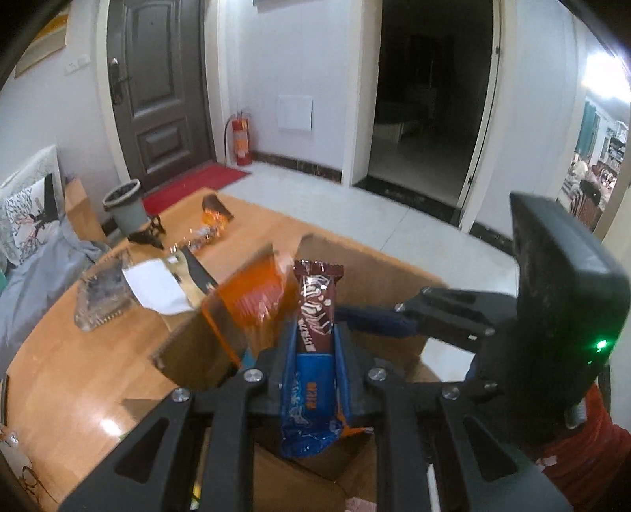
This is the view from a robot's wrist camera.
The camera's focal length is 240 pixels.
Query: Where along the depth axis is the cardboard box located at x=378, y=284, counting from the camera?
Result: about 21.8 cm
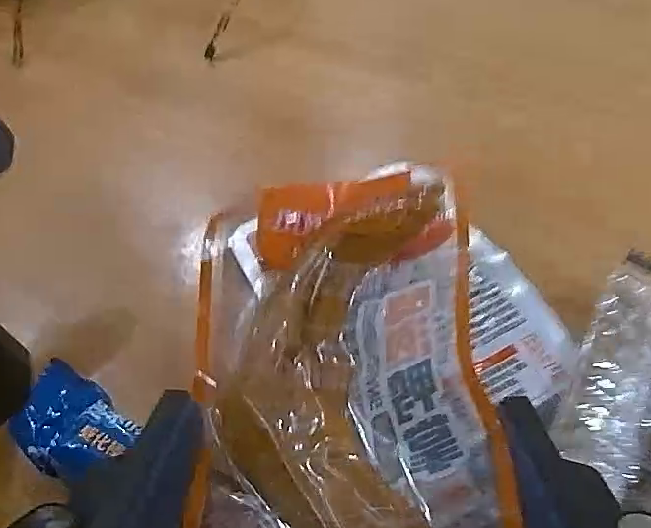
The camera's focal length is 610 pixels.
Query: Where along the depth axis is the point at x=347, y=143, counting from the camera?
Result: about 21.8 cm
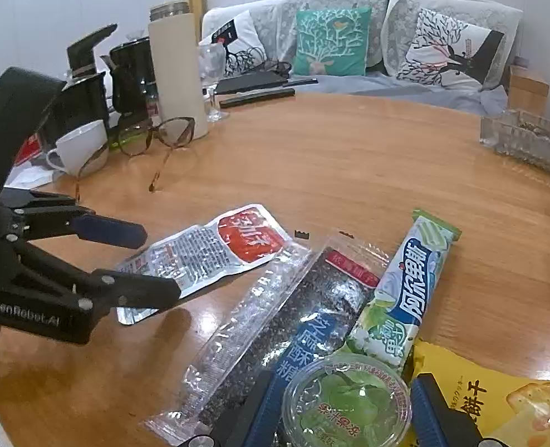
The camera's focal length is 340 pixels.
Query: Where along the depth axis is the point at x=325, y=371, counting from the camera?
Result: about 11.9 cm
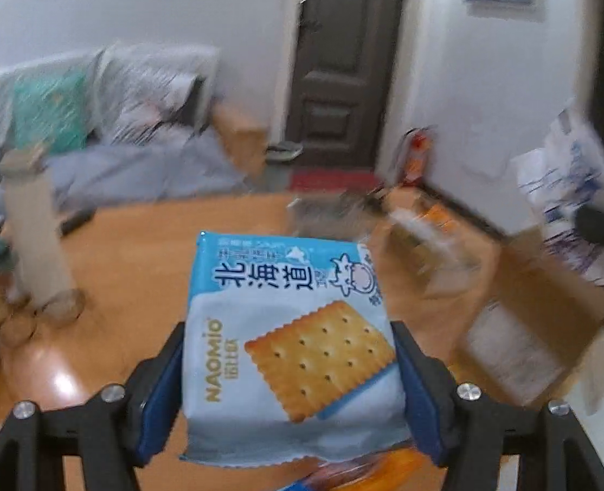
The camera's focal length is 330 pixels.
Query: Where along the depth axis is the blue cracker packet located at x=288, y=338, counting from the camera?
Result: about 9.3 cm
